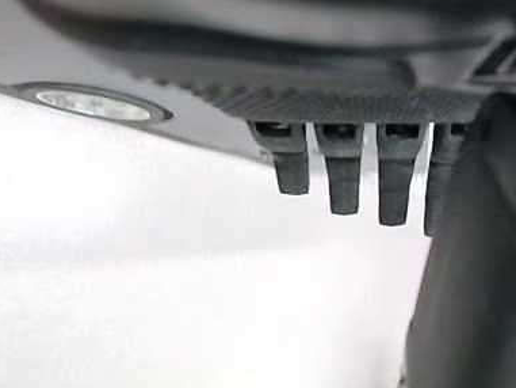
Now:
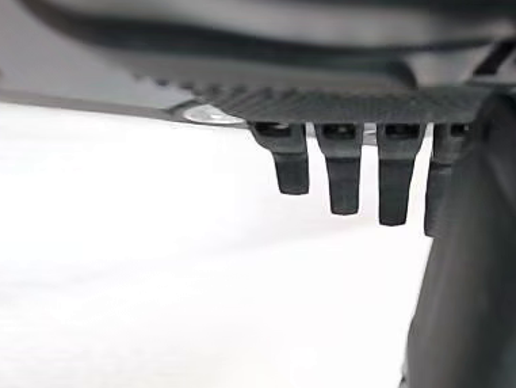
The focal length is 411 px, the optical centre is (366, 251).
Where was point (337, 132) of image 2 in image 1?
on the gripper
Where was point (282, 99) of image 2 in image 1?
on the gripper
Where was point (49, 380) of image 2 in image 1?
out of view
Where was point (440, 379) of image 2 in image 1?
on the gripper
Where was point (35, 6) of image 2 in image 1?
on the gripper
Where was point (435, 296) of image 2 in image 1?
on the gripper
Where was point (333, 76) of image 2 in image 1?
on the gripper
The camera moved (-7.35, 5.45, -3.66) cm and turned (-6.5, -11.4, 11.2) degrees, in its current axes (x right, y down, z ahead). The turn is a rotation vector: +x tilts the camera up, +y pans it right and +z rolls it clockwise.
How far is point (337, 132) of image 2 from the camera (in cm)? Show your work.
Match in image 1: it moves with the camera, so can't triangulate
Depth ≈ 13.4 cm
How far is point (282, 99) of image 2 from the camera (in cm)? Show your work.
Match in image 1: it moves with the camera, so can't triangulate
Depth ≈ 7.8 cm
